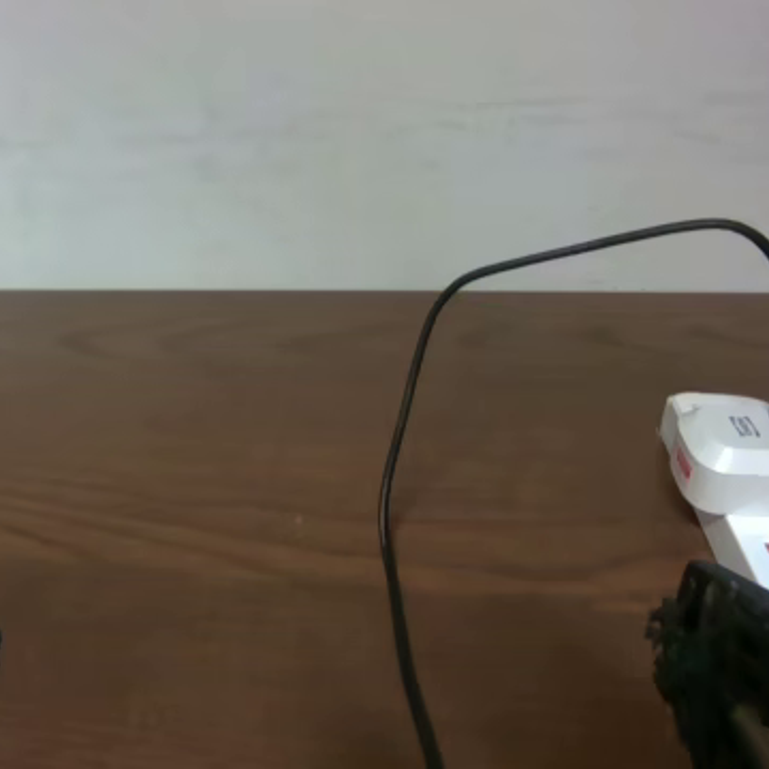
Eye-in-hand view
Along the approach direction, how far is the white adapter past the fingertips (mm)? Answer: 184 millimetres
Is the white adapter left or right of the robot hand? Answer: right
